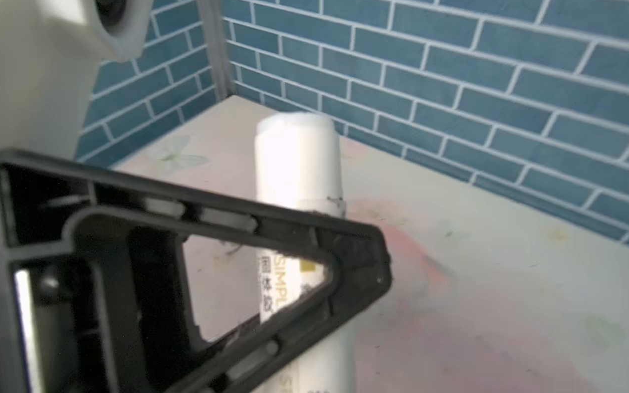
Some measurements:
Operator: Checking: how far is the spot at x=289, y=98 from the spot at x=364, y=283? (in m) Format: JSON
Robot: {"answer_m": 0.685}
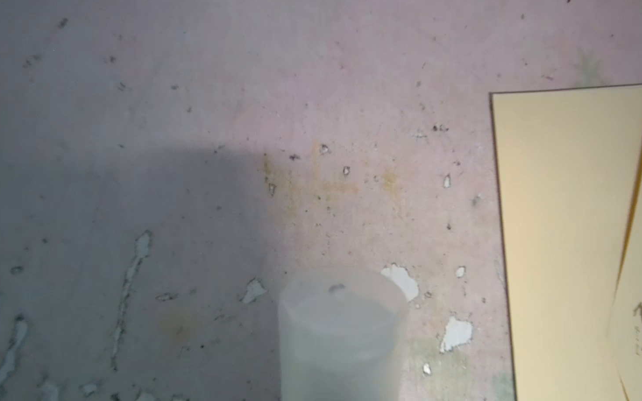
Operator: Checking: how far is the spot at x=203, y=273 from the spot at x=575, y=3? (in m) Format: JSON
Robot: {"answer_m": 0.191}
